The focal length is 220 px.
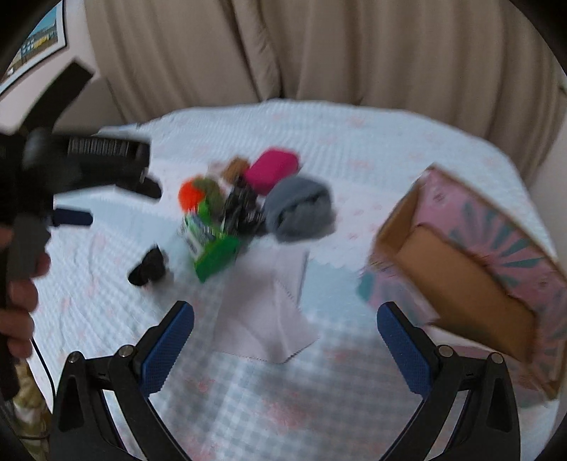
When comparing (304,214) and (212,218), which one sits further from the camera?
(212,218)

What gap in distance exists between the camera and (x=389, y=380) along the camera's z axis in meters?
0.174

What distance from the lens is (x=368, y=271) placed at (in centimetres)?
19.2

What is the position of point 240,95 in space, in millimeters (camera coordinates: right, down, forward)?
(-169, -567, 688)

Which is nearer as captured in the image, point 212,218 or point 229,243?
point 229,243

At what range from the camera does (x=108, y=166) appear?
0.085 meters

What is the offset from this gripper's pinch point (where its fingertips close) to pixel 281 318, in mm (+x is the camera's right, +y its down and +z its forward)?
(-4, 50, 109)

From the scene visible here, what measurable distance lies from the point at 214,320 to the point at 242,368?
0.070 meters

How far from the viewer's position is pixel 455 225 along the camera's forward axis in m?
0.226

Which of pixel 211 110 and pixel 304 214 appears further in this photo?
pixel 211 110

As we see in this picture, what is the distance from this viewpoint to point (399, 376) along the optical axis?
17.4 centimetres

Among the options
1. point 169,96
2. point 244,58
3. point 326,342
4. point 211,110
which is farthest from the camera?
point 169,96

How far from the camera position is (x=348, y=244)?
0.941 ft

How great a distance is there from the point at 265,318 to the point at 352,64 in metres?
0.766

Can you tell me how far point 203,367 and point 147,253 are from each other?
0.193m

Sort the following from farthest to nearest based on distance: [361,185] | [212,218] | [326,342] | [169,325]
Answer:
[361,185], [212,218], [326,342], [169,325]

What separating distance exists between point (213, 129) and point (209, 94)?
329mm

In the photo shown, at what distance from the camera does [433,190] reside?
0.751ft

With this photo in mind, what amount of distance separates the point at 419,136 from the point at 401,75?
286mm

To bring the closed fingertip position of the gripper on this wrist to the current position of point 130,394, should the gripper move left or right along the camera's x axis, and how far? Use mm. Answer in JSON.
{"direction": "left", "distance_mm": 49}

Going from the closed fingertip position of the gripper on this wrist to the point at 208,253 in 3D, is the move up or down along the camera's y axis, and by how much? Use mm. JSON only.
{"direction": "up", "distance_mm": 23}

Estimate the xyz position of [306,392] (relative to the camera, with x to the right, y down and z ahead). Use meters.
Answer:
(0.022, 0.152, 0.182)

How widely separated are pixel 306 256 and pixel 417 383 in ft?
0.748

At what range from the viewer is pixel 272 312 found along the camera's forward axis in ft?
0.799

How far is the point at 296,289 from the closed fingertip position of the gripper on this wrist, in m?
0.132

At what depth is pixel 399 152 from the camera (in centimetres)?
39.1

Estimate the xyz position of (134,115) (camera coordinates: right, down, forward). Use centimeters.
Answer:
(-91.4, -77.4, 92.6)
